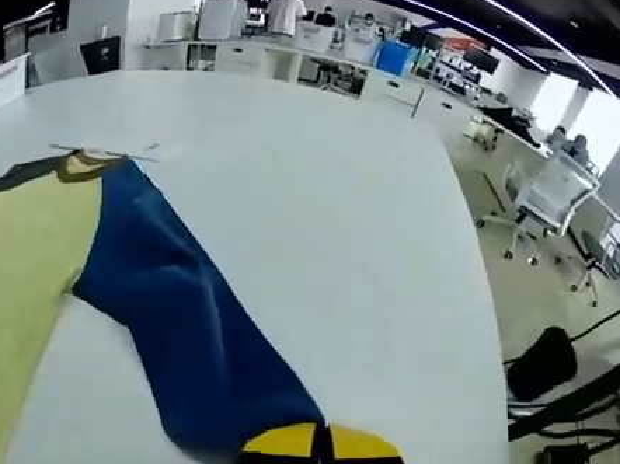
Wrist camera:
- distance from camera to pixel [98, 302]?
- 187 millimeters
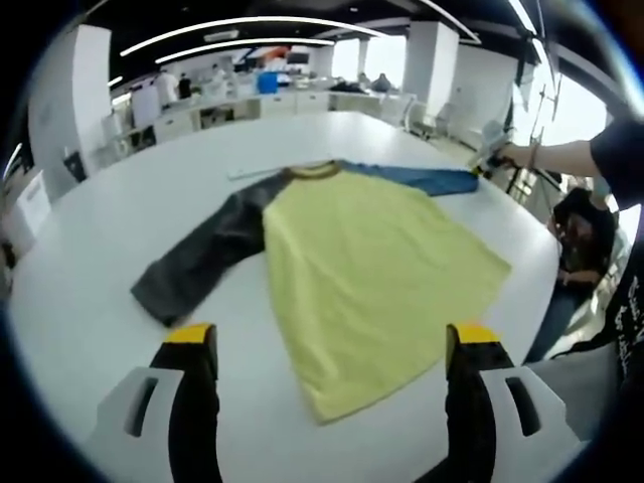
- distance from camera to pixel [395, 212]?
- 361 millimeters
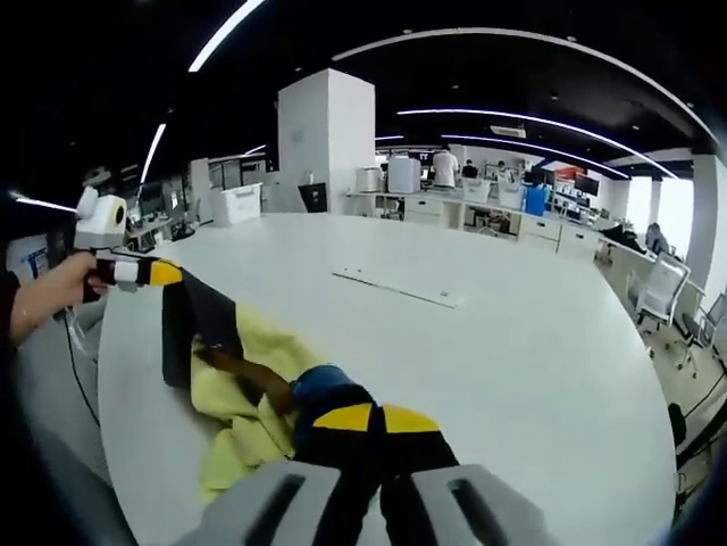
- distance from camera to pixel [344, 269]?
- 557 millimeters
